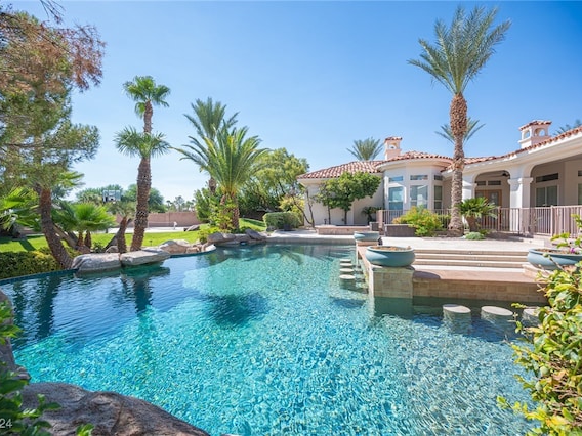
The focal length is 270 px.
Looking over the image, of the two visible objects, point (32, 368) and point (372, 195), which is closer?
point (32, 368)

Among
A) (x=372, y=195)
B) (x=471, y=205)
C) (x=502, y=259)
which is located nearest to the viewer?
(x=502, y=259)

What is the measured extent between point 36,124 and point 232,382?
623 cm

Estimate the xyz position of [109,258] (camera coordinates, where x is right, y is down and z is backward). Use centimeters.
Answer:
(-788, 175, -1125)

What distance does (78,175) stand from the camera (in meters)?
11.8

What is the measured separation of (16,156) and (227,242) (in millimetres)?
13618

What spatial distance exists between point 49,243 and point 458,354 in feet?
48.1

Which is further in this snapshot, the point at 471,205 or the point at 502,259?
the point at 471,205

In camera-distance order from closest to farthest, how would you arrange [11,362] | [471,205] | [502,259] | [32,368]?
[11,362] < [32,368] < [502,259] < [471,205]

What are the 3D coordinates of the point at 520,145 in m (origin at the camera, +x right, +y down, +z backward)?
(15.30, -4.84, -18.32)

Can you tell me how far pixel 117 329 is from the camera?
5898mm

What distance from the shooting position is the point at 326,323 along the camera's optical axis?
6.15 meters

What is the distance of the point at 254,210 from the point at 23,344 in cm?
2739

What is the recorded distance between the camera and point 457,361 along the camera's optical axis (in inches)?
183

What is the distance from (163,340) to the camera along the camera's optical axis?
17.9ft

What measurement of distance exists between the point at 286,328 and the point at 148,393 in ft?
9.54

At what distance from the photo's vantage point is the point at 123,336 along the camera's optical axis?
5.58 meters

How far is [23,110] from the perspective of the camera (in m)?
4.85

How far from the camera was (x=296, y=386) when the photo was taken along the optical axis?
4.04 metres

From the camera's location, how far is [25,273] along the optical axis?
10018mm

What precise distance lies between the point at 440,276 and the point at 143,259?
11.7m

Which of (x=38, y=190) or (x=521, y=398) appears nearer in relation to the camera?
(x=521, y=398)

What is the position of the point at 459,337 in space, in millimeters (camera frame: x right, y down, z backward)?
(3388, 2408, -5476)
